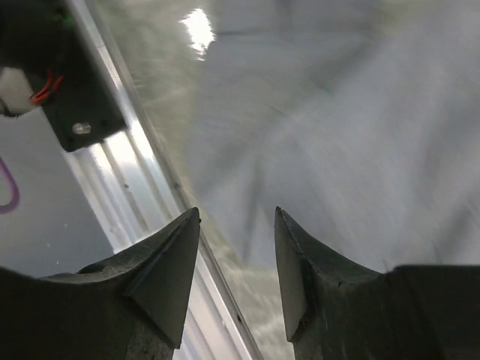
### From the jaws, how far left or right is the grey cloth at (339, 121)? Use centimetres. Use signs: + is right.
7.7

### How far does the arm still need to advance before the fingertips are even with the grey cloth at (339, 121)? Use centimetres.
9.9

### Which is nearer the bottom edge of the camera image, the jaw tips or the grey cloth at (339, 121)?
the jaw tips

